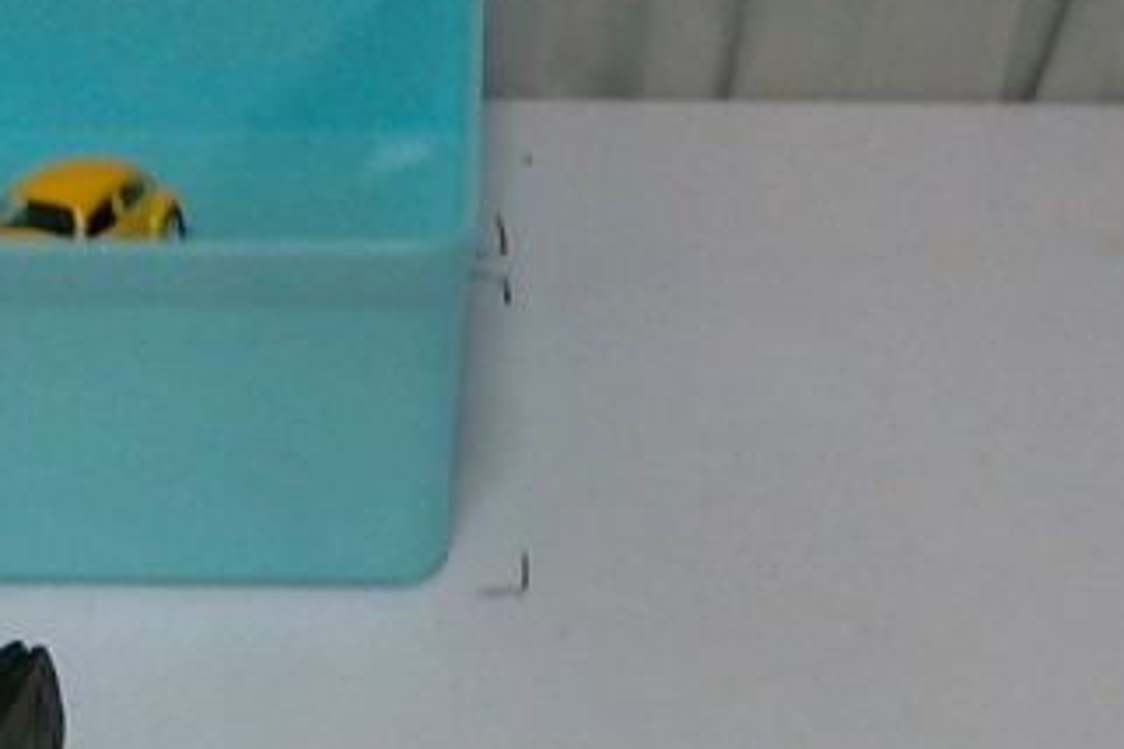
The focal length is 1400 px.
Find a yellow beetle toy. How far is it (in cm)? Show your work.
Location: (89, 201)
Edge pixels: (1, 199), (176, 199)
Apparent span = 176 - 1 = 175 px
True span ~ 6.2 cm
Depth = focal length * true span / apparent span = 1400 * 6.2 / 175 = 49.6 cm
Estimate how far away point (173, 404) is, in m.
0.333
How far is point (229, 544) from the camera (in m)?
0.363
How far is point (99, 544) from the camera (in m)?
0.363
